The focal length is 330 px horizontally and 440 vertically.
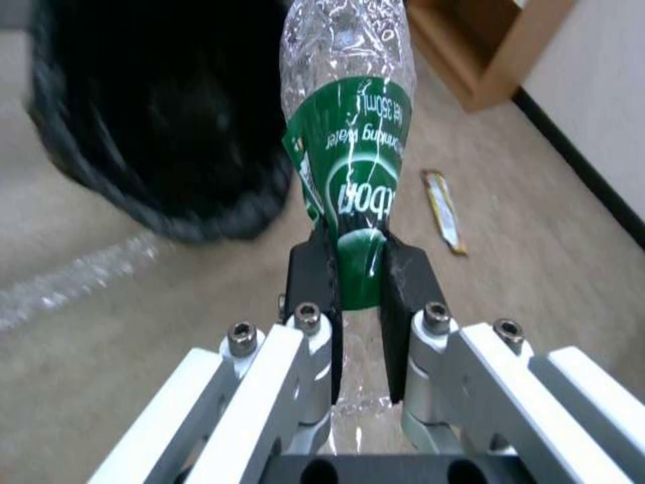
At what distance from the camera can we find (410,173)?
2.934ft

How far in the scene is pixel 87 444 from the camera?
0.432m

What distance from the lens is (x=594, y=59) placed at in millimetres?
1094

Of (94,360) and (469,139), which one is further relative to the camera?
(469,139)

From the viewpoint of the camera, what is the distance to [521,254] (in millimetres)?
896

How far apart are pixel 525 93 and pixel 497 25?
22.8 centimetres

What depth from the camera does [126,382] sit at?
0.475 metres

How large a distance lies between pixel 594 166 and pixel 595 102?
6.53 inches

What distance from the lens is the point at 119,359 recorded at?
48.7 centimetres

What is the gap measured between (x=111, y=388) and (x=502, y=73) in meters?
1.274

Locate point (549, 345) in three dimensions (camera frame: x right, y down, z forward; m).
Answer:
(0.538, 0.185, 0.775)

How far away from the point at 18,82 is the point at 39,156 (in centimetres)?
16.2

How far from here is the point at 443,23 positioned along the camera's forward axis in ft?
4.196

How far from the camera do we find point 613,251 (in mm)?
1048

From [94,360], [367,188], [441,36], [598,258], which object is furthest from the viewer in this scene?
[441,36]

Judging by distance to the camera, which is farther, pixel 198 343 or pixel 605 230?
pixel 605 230

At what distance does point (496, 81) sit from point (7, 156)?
1.320 m

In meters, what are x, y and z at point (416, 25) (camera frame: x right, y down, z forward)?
(0.348, -0.611, 1.226)

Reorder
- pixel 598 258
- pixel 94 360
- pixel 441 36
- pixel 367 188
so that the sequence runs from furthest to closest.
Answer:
pixel 441 36 → pixel 598 258 → pixel 94 360 → pixel 367 188

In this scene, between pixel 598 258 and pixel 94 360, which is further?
pixel 598 258

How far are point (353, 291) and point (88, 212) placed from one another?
625mm

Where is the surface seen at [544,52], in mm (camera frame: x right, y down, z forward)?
(812, -525, 1196)

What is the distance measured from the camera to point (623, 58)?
1.038 meters
